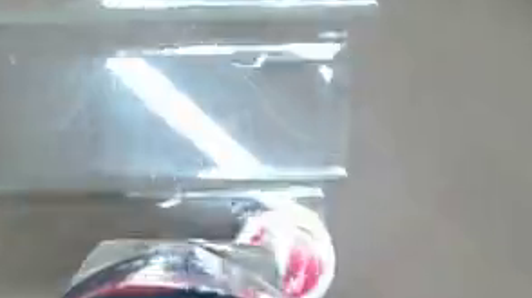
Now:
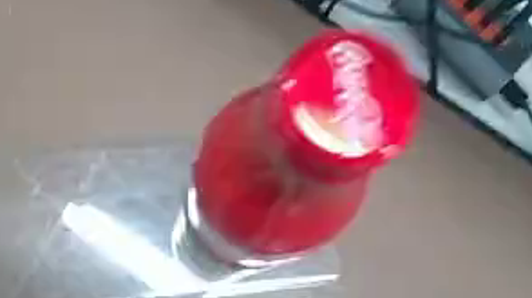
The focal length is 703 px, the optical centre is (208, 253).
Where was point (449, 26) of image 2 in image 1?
out of view
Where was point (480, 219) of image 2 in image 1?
[529, 9]
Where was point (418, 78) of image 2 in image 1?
out of view
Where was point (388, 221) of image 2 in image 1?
[435, 0]
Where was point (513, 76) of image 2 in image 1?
out of view
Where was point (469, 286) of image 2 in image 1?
[507, 76]
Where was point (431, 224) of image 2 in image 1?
[478, 9]
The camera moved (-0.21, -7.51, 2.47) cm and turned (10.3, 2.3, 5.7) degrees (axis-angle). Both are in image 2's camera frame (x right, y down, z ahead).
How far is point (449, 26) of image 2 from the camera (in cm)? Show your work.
Same point in image 1: out of view, so can't triangulate
Depth by eye ~ 46.7 cm
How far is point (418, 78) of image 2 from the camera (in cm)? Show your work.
Same point in image 1: out of view, so can't triangulate
Depth by eye ~ 48.4 cm
